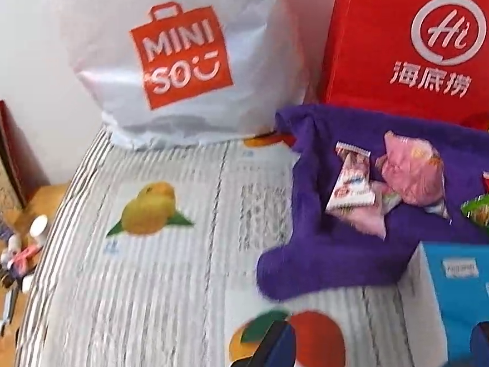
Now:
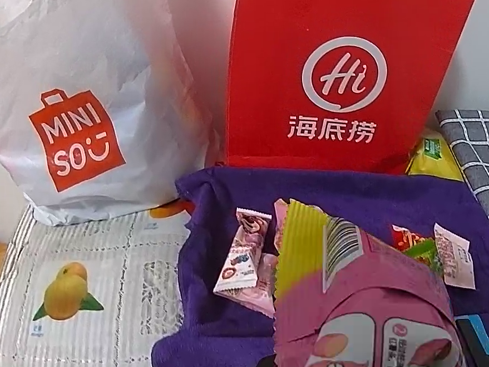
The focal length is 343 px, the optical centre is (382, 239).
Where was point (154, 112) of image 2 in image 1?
[272, 39]
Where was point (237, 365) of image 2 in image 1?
[346, 282]
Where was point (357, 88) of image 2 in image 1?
[459, 44]
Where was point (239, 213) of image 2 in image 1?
[339, 147]
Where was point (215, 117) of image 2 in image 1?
[309, 63]
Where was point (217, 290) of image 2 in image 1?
[329, 208]
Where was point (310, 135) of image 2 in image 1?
[410, 82]
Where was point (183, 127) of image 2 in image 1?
[291, 61]
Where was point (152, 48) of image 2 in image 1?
out of view
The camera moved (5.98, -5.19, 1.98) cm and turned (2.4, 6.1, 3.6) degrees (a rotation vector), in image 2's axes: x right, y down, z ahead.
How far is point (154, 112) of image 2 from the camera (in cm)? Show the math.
Match in image 1: (272, 39)
Lens distortion: too large to triangulate
Depth ≈ 23.5 cm
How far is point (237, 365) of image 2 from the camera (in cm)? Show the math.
Match in image 1: (346, 282)
Lens distortion: too large to triangulate
Depth ≈ 23.5 cm
